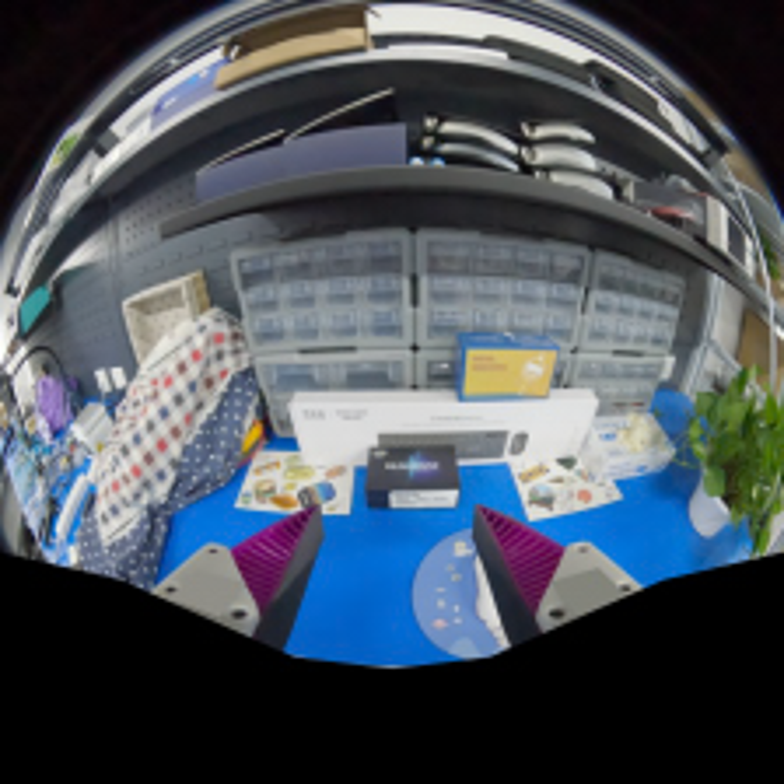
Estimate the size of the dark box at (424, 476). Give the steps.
Actual size ≈ 13.4 cm
Endpoints: (369, 476), (456, 476)
Size in pixels = 456 − 369 = 87 px
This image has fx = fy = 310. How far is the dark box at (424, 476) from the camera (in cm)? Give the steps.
Distance = focal length × actual size / size in pixels = 310 × 13.4 / 87 = 47.7 cm
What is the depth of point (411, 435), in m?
0.495
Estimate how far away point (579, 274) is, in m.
0.393
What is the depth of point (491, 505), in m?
0.452
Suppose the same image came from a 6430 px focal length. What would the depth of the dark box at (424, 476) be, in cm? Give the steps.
Distance = focal length × actual size / size in pixels = 6430 × 13.4 / 87 = 990.4 cm
